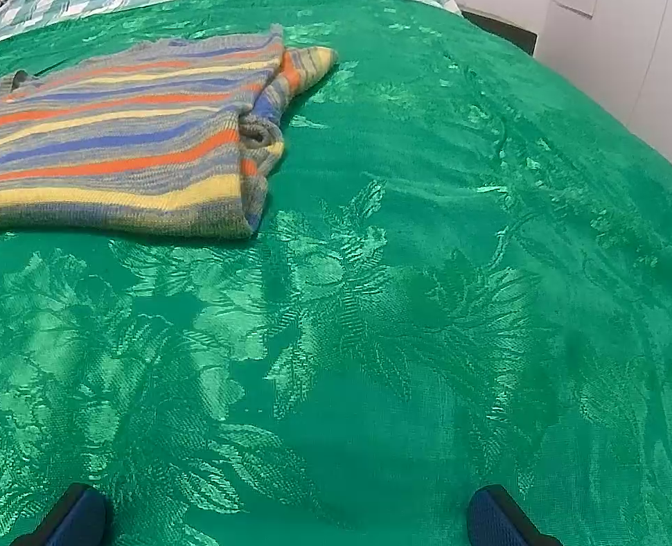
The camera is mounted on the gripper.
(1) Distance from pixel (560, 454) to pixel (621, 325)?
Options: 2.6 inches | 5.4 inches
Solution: 2.6 inches
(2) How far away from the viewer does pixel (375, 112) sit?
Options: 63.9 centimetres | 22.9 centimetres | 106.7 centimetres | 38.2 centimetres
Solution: 22.9 centimetres
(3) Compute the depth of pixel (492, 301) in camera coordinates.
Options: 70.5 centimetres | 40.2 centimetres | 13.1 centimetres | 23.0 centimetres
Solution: 13.1 centimetres
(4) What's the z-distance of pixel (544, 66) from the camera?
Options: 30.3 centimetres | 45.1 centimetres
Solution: 45.1 centimetres
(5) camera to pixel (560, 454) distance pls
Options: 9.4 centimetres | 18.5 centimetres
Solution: 9.4 centimetres
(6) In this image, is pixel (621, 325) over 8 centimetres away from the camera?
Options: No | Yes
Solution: Yes
